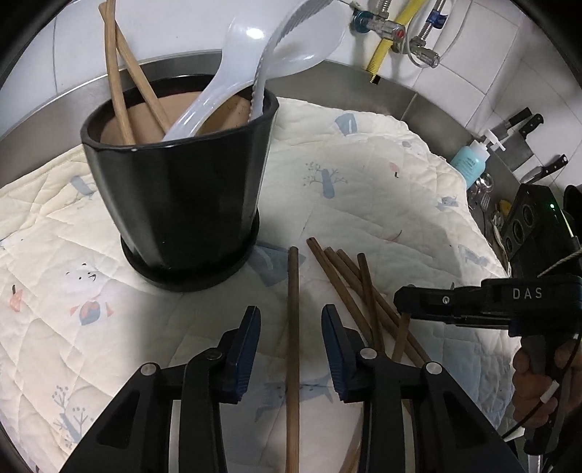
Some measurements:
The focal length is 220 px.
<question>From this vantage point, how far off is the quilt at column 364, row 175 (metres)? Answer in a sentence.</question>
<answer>Relative to the camera, the quilt at column 364, row 175 sits at a depth of 0.27m.</answer>
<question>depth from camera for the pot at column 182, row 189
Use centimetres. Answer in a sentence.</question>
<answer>The pot at column 182, row 189 lies at roughly 8cm from the camera.</answer>
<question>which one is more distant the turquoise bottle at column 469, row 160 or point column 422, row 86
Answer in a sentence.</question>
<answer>In terms of distance to the camera, between the turquoise bottle at column 469, row 160 and point column 422, row 86 the larger belongs to point column 422, row 86.</answer>
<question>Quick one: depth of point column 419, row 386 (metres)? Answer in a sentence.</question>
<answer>In this image, the depth of point column 419, row 386 is roughly 0.06m.</answer>
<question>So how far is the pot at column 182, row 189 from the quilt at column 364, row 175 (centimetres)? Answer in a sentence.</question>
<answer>Measured point to point, the pot at column 182, row 189 and the quilt at column 364, row 175 are 24cm apart.</answer>
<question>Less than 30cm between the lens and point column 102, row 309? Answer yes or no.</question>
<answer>Yes</answer>
